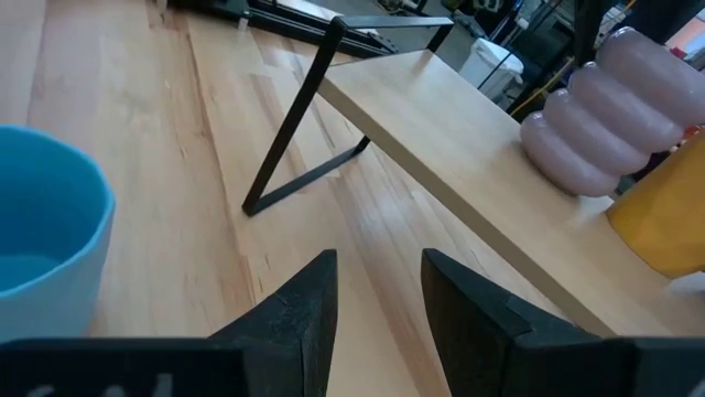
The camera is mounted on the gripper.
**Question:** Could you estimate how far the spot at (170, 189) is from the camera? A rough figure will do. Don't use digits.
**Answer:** Twenty-nine centimetres.

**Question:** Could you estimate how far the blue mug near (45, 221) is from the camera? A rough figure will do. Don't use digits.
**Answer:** Twenty centimetres.

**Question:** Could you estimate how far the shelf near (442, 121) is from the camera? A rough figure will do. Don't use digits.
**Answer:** Twenty-six centimetres.

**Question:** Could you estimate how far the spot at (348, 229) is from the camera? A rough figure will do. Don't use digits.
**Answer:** Thirty-six centimetres.

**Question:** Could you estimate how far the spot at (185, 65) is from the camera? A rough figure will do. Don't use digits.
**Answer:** Forty-one centimetres.

